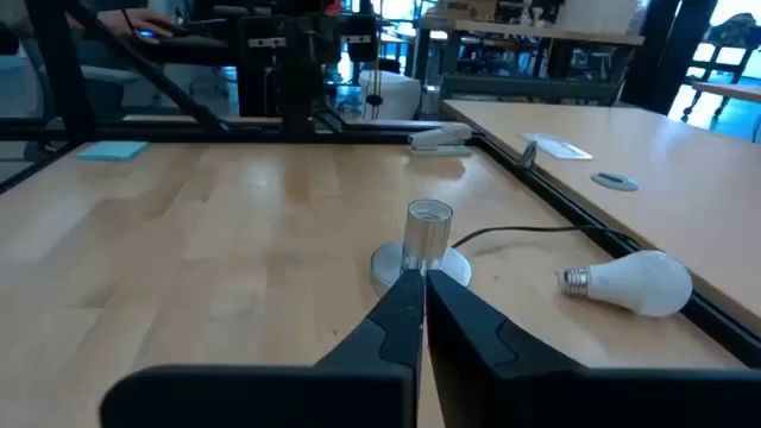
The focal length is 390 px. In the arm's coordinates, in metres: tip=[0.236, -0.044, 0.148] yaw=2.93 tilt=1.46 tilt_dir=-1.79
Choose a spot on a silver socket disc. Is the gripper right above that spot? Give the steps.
Silver socket disc: pixel (387, 256)
Spot straight below the gripper: below the image
Error right in the image ≈ 0.001 m
Error up in the image ≈ 0.243 m
Image right, in the arm's axes = (cos(yaw), sin(yaw)) = (cos(2.93), sin(2.93)) = (-0.978, 0.210)
Image up, in the arm's axes = (-sin(yaw), cos(yaw)) = (-0.210, -0.978)
Move = error right × image right + error up × image up = 0.001 × (-0.978, 0.210) + 0.243 × (-0.210, -0.978) = (-0.052, -0.237) m
New position = tip + move = (0.236, -0.044) + (-0.052, -0.237) = (0.184, -0.281) m
Length of the move = √((-0.052)² + (-0.237)²) = 0.243 m
Lined up (within 0.02 m)? 0.243 ≥ 0.02, so no
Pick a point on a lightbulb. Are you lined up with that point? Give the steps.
Lightbulb: pixel (643, 281)
Spot straight below the gripper: below the image
Error right in the image ≈ 0.229 m
Error up in the image ≈ 0.188 m
Image right, in the arm's axes = (cos(yaw), sin(yaw)) = (cos(2.93), sin(2.93)) = (-0.978, 0.210)
Image up, in the arm's axes = (-sin(yaw), cos(yaw)) = (-0.210, -0.978)
Move = error right × image right + error up × image up = 0.229 × (-0.978, 0.210) + 0.188 × (-0.210, -0.978) = (-0.263, -0.136) m
New position = tip + move = (0.236, -0.044) + (-0.263, -0.136) = (-0.027, -0.180) m
Length of the move = √((-0.263)² + (-0.136)²) = 0.296 m
Lined up (within 0.02 m)? 0.296 ≥ 0.02, so no
